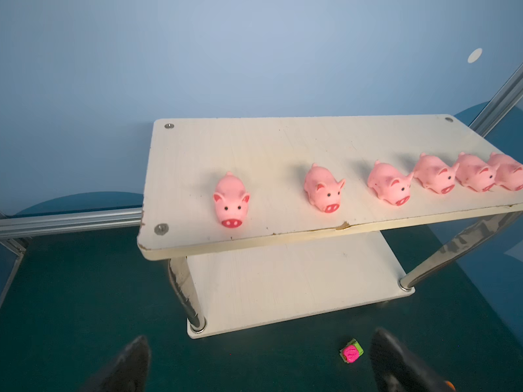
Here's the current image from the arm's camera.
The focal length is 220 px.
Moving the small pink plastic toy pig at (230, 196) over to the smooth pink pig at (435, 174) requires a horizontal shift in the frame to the right.
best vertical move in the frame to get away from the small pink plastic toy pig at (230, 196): down
